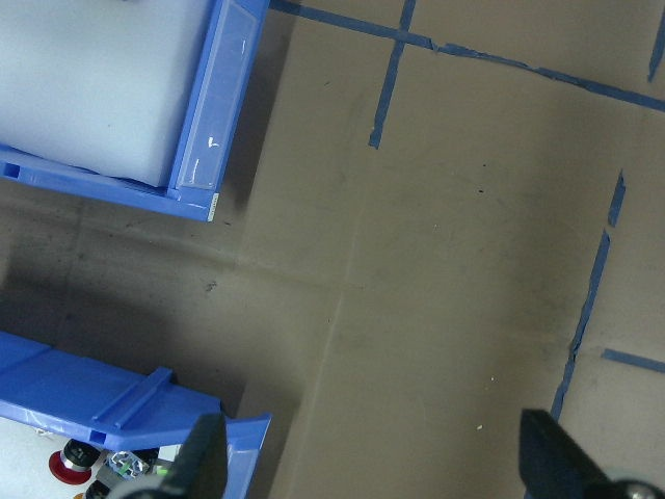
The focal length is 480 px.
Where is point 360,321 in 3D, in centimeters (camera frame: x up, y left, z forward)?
(-7.0, -2.2, 46.1)

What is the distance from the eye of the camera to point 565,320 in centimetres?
46.3

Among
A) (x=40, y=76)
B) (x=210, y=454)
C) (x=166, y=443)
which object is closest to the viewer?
(x=210, y=454)

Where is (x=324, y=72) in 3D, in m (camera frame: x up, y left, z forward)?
(0.163, 0.011, 0.443)

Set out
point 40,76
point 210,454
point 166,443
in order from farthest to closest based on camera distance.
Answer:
1. point 40,76
2. point 166,443
3. point 210,454

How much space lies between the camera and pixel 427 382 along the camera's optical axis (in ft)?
1.528

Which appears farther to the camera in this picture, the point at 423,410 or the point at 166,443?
the point at 423,410

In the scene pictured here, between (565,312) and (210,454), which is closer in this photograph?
(210,454)

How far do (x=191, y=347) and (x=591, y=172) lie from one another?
41.5 centimetres

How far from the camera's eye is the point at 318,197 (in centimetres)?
45.1

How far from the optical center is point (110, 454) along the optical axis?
421 millimetres

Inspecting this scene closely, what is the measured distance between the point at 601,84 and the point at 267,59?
1.020 ft

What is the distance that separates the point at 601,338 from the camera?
1.524ft

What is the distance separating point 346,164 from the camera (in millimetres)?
450

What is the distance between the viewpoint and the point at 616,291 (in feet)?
1.514

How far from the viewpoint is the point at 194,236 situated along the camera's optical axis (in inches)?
17.81

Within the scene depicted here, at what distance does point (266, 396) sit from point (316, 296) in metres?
0.109

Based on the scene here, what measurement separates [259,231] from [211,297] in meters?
0.078

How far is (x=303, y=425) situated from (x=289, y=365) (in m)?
0.061

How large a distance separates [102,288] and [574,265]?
0.450m

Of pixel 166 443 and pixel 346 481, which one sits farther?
pixel 346 481

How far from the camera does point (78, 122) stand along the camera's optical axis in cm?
42.1

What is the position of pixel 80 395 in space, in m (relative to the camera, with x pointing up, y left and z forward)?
(-0.116, 0.202, 0.378)
